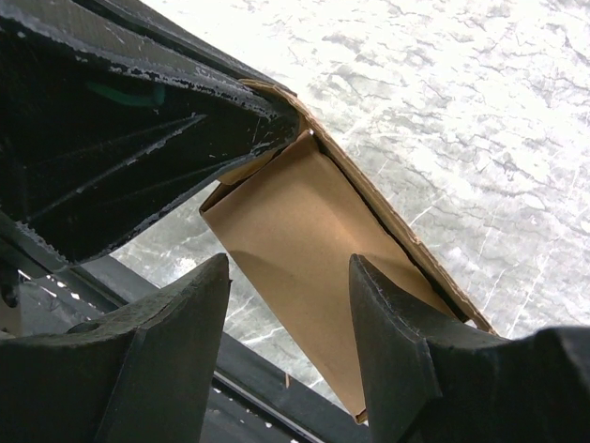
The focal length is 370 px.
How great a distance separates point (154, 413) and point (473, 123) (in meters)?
0.255

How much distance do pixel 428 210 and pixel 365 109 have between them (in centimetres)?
8.2

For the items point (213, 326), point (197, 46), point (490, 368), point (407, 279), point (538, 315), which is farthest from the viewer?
point (538, 315)

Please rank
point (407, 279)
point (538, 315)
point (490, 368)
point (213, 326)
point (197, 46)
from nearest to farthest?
point (490, 368) → point (197, 46) → point (213, 326) → point (407, 279) → point (538, 315)

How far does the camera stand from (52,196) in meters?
0.084

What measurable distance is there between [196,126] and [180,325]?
0.168 ft

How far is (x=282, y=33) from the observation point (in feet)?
0.852

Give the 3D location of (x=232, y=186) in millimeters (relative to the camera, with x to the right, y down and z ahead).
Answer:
(-25, -14, 148)

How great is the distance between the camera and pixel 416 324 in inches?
3.13

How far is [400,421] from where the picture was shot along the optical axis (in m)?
0.072

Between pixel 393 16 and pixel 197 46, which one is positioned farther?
pixel 393 16

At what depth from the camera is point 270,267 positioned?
0.153 meters

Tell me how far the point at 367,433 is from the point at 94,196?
23.7 cm

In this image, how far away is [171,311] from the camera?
0.088 metres

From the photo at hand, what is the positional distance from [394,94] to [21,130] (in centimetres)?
22.9

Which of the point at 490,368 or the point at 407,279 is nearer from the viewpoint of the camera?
the point at 490,368

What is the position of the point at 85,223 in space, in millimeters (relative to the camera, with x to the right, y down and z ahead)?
(-55, 1, 97)

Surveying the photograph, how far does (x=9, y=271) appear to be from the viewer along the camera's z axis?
89 millimetres

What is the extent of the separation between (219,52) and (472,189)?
0.206 m

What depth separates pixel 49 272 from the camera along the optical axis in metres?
0.097

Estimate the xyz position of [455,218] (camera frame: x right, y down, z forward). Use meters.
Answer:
(0.109, -0.002, 0.248)

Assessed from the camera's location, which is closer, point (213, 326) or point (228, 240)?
point (213, 326)

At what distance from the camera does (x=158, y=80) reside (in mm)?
79
